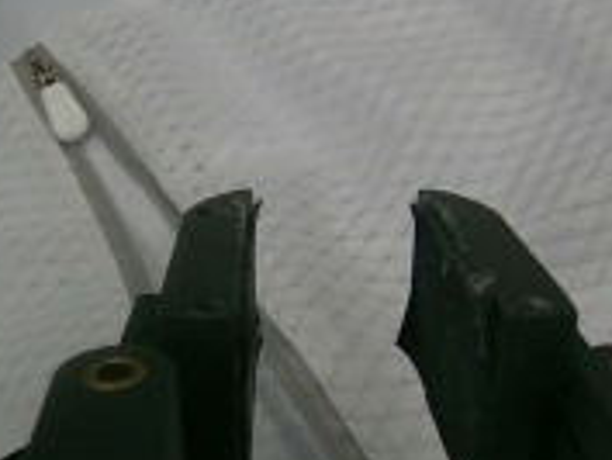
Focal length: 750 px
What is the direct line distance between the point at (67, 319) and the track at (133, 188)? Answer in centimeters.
4.0 cm.
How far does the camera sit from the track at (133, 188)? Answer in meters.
0.206 m.
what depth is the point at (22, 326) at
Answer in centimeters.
19.0 cm.
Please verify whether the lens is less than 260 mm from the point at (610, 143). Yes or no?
Yes.
